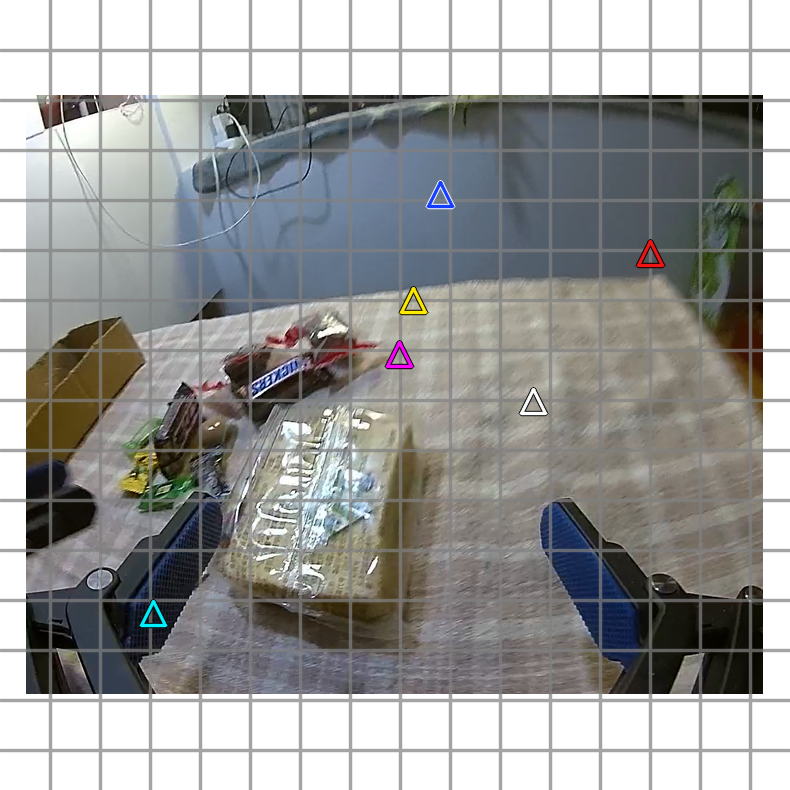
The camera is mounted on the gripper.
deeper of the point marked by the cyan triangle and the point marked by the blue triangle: point marked by the blue triangle
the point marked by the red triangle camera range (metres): 0.658
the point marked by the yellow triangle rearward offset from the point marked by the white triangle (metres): 0.131
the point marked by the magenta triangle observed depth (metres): 0.319
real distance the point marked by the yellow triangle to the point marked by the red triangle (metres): 0.630
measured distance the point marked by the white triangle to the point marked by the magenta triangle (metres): 0.119
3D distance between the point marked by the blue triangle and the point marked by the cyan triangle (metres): 0.767
